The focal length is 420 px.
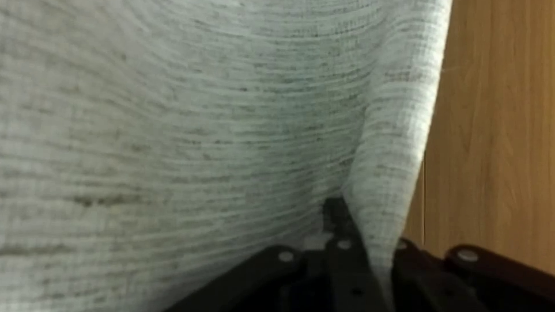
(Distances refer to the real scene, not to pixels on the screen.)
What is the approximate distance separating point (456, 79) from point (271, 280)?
93.2cm

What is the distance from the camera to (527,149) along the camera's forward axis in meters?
0.818

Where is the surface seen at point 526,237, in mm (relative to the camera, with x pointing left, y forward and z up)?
(-475, 817, -157)

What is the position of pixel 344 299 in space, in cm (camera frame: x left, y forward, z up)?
(-1.5, 9.4, -3.2)

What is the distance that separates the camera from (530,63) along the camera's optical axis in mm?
817

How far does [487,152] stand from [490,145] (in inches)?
0.62

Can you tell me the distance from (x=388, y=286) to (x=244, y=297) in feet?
0.139

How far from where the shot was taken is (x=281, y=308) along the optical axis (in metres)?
0.119

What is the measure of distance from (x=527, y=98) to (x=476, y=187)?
7.82 inches

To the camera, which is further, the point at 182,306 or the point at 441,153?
the point at 441,153

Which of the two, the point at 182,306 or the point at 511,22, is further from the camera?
the point at 511,22

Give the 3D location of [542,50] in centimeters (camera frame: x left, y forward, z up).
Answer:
(-48.7, 80.2, 19.3)

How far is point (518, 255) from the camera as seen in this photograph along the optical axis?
2.715ft

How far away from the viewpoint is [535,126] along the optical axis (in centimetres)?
80.9

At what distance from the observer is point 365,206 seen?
5.50 inches

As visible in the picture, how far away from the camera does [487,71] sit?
0.882 metres

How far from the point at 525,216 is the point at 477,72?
305 millimetres

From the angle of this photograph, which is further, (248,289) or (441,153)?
(441,153)

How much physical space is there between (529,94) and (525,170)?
0.144 m

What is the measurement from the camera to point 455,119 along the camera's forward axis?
935 millimetres

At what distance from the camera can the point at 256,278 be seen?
0.356 feet
